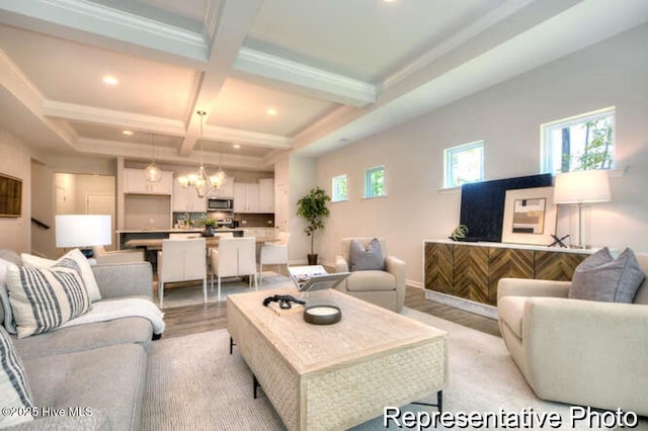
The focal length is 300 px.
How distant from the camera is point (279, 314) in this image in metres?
1.88

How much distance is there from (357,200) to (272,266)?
7.84 ft

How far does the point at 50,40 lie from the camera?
300 cm

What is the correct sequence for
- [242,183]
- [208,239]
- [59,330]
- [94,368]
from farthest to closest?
[242,183] > [208,239] > [59,330] > [94,368]

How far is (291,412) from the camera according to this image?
1.24 meters

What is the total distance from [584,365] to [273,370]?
170 cm

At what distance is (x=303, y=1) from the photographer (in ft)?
8.39

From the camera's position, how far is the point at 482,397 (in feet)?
5.85

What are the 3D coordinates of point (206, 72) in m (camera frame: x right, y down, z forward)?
(-1.35, -1.64, 3.40)

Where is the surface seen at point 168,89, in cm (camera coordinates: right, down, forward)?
(-218, -177, 416)

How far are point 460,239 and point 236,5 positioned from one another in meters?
3.44

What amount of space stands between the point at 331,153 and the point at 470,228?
12.8 feet

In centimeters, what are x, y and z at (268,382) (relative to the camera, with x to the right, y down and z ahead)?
(-27, 83, 147)

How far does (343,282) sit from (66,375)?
2.44 m

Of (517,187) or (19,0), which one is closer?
(19,0)

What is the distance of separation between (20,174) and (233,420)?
22.0 ft

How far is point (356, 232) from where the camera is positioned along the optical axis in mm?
6168

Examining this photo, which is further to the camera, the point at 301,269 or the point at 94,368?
the point at 301,269

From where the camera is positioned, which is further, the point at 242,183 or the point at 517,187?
the point at 242,183

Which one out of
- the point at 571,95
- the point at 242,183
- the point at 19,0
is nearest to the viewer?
the point at 19,0

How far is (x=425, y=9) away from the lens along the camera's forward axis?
2.66 meters

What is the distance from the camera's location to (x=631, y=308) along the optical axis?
1589 mm

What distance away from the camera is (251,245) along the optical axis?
4234mm
